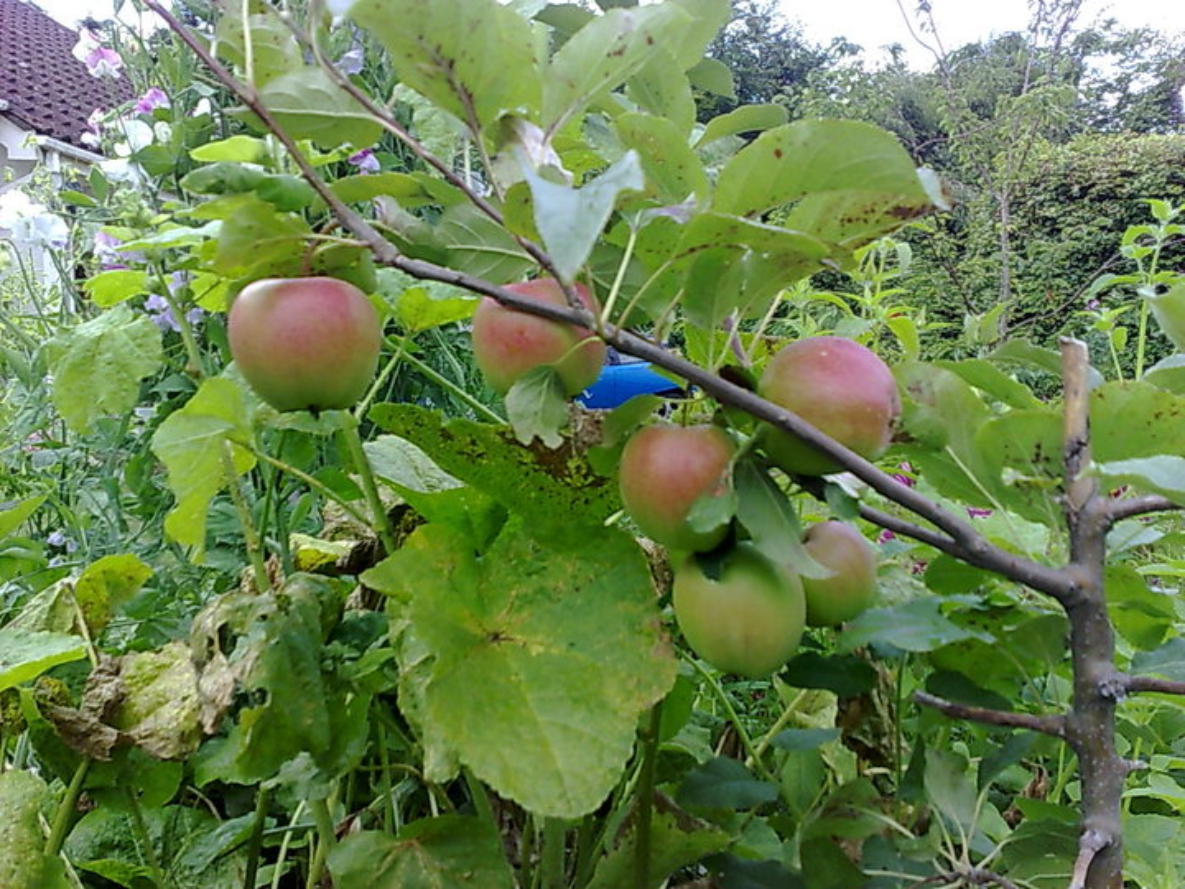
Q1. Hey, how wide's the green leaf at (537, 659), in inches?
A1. Looks like 6.0 in.

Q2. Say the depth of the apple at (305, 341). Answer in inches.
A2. The apple at (305, 341) sits about 23.8 in away.

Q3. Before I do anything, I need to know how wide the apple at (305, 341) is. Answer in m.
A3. That'd be about 0.073 m.

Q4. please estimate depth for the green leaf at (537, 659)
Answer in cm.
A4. About 65.8 cm from the camera.

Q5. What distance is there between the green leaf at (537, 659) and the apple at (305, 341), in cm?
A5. Looks like 19.3 cm.

